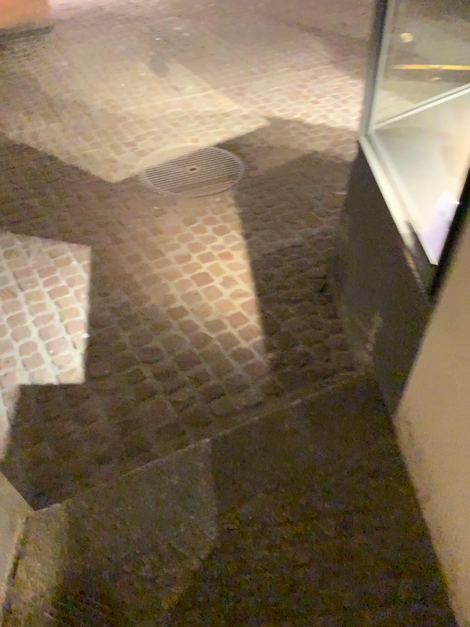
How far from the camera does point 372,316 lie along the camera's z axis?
2117 millimetres

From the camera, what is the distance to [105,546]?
1587 mm

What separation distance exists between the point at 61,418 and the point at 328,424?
3.39ft

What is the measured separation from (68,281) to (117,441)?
3.31 ft

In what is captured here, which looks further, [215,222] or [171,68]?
[171,68]

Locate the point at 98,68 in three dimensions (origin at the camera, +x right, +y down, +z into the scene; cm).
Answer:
(-126, -221, 480)

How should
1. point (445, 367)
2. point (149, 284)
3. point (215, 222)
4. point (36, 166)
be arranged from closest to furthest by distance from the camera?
1. point (445, 367)
2. point (149, 284)
3. point (215, 222)
4. point (36, 166)

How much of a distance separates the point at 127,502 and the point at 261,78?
4.14m

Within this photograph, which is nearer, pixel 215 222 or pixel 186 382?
pixel 186 382

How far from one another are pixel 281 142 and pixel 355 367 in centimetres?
220

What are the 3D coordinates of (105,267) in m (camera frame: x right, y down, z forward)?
(-0.68, -0.21, 2.73)

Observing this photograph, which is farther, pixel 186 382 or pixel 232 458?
pixel 186 382

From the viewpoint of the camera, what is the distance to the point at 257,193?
3283 millimetres

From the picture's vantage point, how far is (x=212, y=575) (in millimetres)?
1515

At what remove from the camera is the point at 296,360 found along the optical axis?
2.25m

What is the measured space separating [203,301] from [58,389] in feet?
2.59

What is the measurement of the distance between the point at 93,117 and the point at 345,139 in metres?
1.96

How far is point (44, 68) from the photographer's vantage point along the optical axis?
15.6 feet

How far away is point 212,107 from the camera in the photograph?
14.0 feet

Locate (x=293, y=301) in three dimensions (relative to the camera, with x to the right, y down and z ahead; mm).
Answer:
(293, -28, 2541)

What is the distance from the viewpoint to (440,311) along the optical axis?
4.70ft

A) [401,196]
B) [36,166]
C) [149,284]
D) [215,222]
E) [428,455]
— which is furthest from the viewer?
[36,166]

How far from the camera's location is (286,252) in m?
2.83
